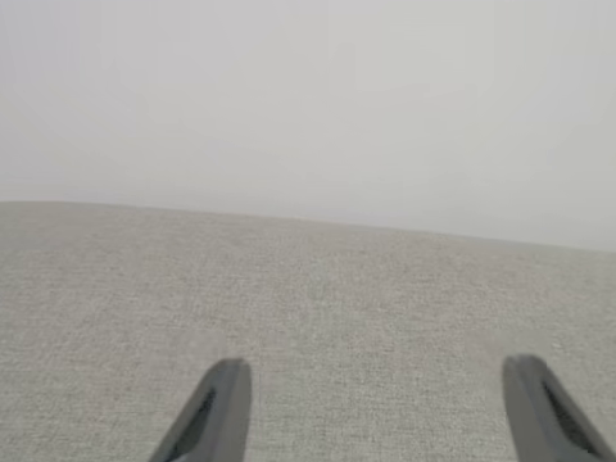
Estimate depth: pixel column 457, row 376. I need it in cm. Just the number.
30.9
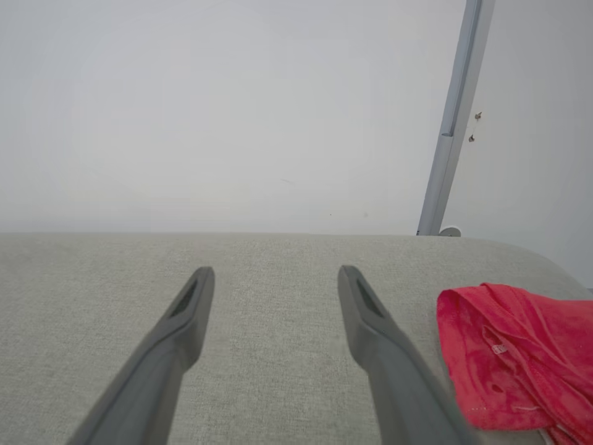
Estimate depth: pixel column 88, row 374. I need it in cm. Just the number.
22.2
